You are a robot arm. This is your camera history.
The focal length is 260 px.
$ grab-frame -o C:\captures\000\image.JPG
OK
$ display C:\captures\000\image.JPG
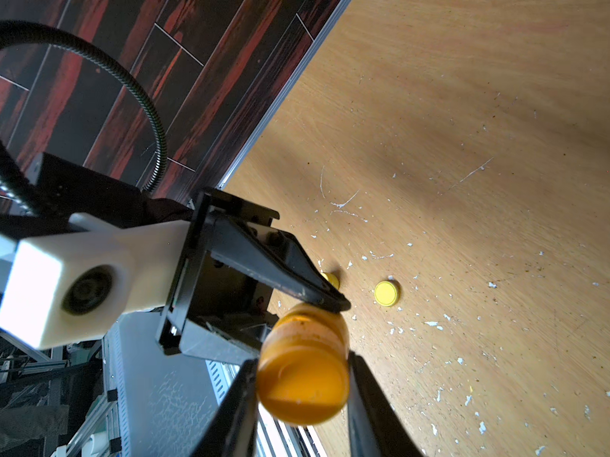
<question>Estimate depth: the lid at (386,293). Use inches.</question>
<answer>14.4 in</answer>
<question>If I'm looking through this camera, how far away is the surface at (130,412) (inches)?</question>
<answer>26.5 in</answer>
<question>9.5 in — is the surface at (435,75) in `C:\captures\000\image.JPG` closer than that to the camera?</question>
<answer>no</answer>
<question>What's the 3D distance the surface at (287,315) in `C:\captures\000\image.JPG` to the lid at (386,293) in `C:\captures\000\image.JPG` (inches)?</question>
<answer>11.6 in</answer>
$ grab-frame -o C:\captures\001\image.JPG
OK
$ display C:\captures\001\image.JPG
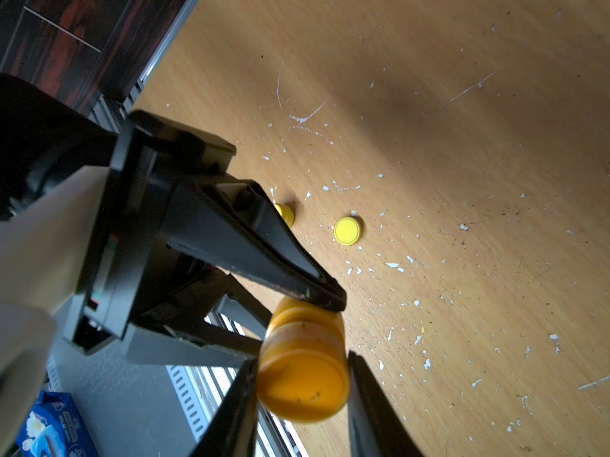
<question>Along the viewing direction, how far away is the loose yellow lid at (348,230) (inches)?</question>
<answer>12.4 in</answer>
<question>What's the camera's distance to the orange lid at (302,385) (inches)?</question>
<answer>3.2 in</answer>
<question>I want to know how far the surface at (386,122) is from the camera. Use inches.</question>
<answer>12.2 in</answer>
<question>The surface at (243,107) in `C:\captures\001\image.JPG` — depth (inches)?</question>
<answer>15.6 in</answer>
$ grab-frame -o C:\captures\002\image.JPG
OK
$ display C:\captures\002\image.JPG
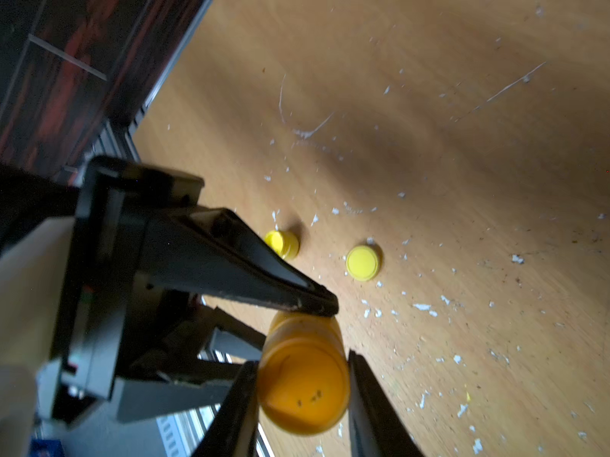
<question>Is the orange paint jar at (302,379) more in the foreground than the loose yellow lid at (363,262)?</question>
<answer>yes</answer>
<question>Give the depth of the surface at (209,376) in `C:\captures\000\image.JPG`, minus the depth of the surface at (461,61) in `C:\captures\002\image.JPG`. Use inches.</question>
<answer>11.5 in</answer>
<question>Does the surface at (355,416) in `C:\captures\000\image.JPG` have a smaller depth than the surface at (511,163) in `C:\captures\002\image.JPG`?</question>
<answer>yes</answer>
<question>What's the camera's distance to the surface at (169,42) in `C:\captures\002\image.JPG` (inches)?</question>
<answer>20.4 in</answer>
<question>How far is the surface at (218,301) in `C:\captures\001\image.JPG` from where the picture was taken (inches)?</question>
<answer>5.3 in</answer>
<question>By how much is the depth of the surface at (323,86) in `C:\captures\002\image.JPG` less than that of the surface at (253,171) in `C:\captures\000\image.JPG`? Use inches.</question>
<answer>12.4 in</answer>
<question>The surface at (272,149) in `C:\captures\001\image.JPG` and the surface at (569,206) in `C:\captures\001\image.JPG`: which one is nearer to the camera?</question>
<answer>the surface at (569,206) in `C:\captures\001\image.JPG`</answer>
